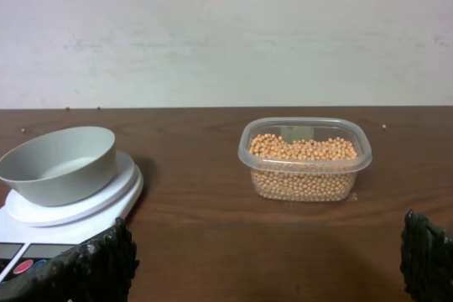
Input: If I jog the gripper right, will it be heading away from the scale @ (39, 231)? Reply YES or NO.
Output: YES
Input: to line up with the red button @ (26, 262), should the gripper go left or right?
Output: left
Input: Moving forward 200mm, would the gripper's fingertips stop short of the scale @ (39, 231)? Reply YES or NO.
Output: NO
